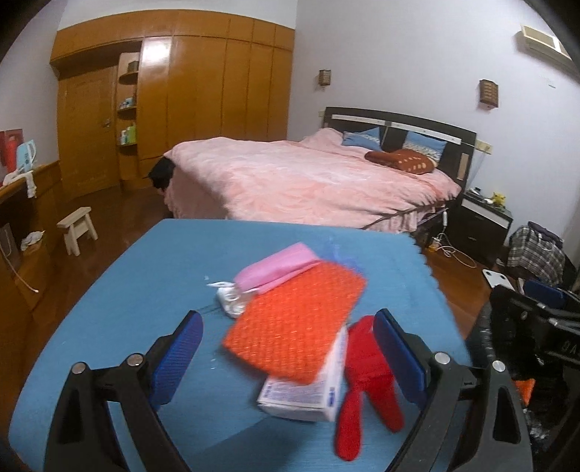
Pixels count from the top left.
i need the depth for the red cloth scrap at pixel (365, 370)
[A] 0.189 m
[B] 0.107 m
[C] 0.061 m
[A]
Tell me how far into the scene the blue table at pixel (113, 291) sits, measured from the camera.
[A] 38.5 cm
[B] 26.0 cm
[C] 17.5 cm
[B]
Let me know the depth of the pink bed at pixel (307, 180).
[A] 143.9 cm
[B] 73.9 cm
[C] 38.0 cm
[B]
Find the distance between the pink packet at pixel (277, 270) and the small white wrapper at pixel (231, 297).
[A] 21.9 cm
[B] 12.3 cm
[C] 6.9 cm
[C]
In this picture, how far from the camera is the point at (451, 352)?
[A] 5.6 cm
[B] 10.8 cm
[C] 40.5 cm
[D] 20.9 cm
[D]
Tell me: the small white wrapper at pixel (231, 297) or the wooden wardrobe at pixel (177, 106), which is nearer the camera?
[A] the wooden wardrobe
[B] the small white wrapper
[B]
